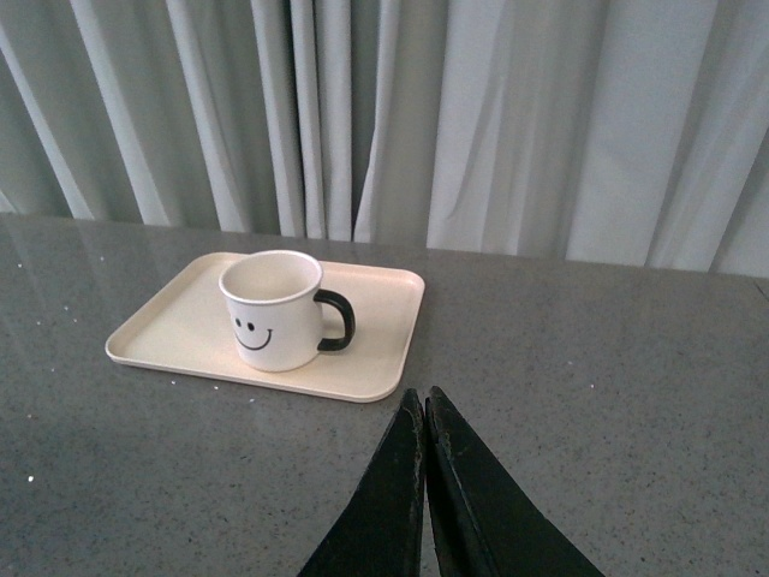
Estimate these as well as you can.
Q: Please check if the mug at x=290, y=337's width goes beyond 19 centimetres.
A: no
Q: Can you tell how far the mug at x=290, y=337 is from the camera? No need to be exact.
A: about 17 inches
